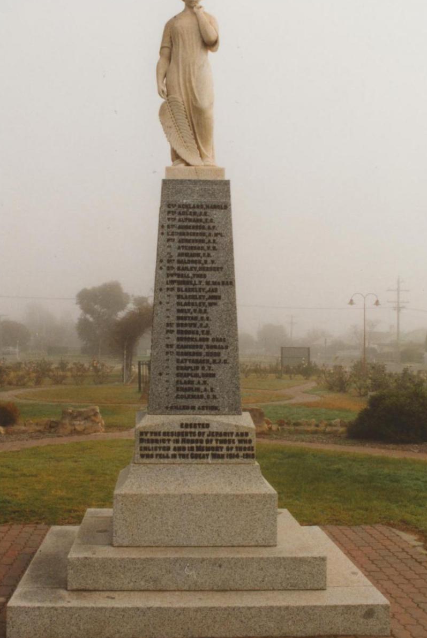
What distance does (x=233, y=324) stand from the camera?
6094 millimetres

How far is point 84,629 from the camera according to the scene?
16.2ft

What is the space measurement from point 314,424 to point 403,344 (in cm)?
470

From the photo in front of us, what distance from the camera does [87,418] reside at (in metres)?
16.1

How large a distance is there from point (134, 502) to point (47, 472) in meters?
6.01

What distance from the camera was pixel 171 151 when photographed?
6.51 metres

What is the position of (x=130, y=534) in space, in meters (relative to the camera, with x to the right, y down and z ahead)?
(-0.63, 1.63, 5.52)

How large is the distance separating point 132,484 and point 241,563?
3.30 feet

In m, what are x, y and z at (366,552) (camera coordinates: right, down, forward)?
(1.48, 2.27, 7.19)

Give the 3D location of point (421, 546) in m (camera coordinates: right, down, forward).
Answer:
(2.09, 2.29, 7.47)

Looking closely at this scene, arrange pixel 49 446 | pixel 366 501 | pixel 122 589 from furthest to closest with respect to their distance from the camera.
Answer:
pixel 49 446 > pixel 366 501 > pixel 122 589

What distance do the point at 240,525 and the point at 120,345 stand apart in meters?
14.3

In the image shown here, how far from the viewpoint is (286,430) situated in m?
16.8

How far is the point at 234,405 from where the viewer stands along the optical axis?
605cm

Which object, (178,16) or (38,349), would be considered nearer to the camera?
(178,16)

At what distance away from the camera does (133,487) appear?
220 inches

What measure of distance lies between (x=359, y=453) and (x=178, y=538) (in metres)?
8.31

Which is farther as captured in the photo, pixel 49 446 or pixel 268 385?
pixel 268 385

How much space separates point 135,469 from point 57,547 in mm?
1140

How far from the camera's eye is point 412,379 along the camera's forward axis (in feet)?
57.6

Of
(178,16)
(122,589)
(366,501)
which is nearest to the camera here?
(122,589)

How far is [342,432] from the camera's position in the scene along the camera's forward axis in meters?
16.5

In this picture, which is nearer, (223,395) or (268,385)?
(223,395)
